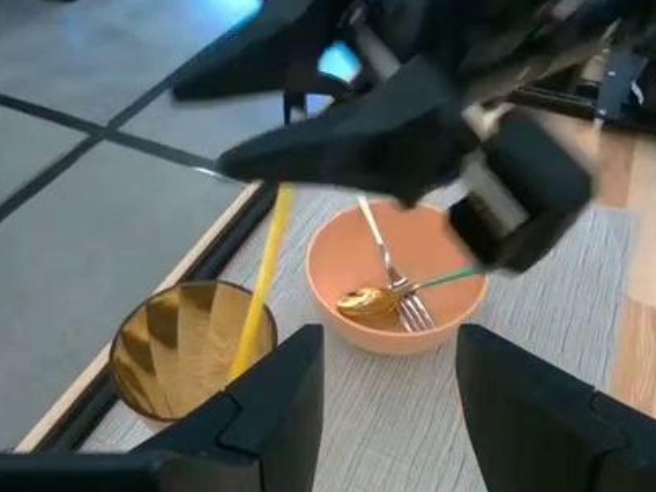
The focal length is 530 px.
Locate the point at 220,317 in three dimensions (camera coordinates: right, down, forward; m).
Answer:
(-0.062, 0.042, 0.308)

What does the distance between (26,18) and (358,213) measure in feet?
10.454

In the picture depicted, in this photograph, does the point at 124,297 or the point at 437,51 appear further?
the point at 124,297

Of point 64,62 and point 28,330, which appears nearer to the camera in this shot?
point 28,330

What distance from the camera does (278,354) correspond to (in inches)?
3.49

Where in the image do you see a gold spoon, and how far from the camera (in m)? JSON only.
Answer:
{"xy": [364, 301], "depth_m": 0.457}

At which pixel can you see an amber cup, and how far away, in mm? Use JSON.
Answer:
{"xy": [182, 349], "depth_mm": 305}

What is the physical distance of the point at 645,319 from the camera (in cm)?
46.8

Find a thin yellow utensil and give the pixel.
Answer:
(258,297)

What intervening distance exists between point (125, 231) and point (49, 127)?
30.69 inches

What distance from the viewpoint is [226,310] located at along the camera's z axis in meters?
0.306

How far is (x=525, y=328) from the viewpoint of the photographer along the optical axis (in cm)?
46.6

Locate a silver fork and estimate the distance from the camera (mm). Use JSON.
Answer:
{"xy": [395, 280], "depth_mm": 468}

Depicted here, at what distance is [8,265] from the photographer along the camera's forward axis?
5.491ft

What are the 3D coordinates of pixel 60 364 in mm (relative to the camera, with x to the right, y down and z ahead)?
(-714, 318, 1417)

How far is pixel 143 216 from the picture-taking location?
181.1 centimetres

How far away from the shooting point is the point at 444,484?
374 mm

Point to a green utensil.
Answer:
(463, 271)

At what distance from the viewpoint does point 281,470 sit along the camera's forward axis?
0.066m

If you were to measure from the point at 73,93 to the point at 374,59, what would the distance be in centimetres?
251.6

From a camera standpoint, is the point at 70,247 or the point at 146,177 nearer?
the point at 70,247

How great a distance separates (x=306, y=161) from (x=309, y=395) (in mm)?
113
